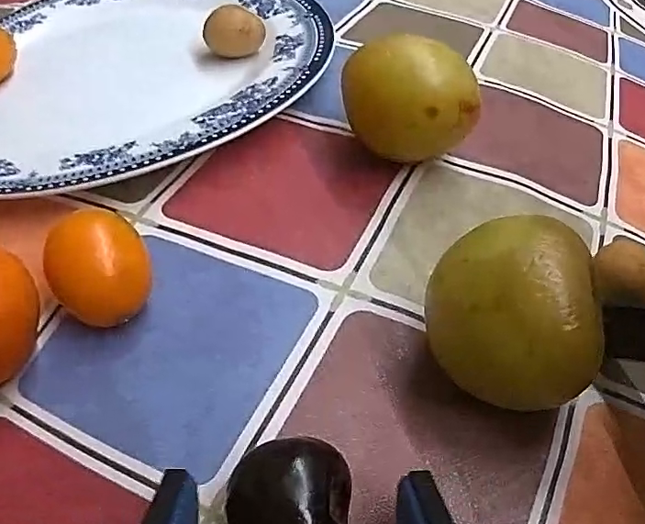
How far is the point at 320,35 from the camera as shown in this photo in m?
0.251

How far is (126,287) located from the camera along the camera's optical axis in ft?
0.479

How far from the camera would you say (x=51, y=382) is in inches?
5.64

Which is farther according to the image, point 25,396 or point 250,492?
point 25,396

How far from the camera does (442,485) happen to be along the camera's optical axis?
0.129 metres

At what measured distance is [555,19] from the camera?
334mm

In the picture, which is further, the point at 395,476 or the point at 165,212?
the point at 165,212

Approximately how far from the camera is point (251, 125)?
0.656 ft

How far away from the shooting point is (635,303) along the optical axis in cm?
15.2

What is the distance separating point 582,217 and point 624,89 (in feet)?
0.444

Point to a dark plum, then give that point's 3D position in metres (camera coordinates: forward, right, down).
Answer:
(287,512), at (0.102, -0.007, 0.049)

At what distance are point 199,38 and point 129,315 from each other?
179mm

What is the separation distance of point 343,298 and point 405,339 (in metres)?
0.022

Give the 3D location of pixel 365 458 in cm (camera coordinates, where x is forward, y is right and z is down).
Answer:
(13.3, 1.1, 4.8)

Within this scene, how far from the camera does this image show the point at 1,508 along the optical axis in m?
0.117

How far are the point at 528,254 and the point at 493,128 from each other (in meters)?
0.128

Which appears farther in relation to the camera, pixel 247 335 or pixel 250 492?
pixel 247 335

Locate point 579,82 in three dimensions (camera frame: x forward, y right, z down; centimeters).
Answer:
(27.3, 13.8, -10.1)
